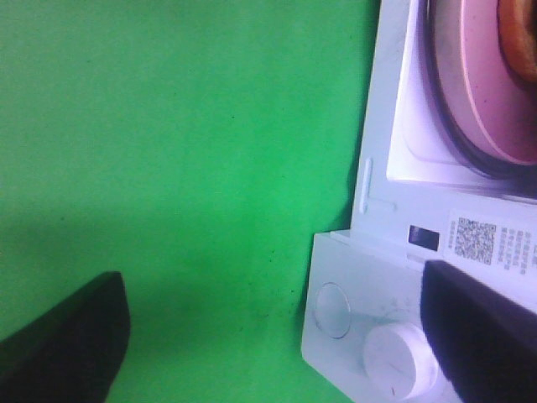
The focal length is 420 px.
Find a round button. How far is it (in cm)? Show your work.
Location: (331, 309)
Opposite edges: (332, 283), (332, 337)
Size in pixels = 337 - 283 = 54 px
Real size ≈ 3.5 cm
Depth = focal length * real size / size in pixels = 420 * 3.5 / 54 = 27.2 cm
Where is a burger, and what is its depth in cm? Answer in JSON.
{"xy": [520, 33], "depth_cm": 28.9}
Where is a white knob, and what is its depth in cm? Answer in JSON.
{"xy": [402, 357], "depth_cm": 21.3}
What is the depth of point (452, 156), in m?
0.32
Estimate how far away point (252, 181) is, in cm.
29.1
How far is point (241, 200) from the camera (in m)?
0.29
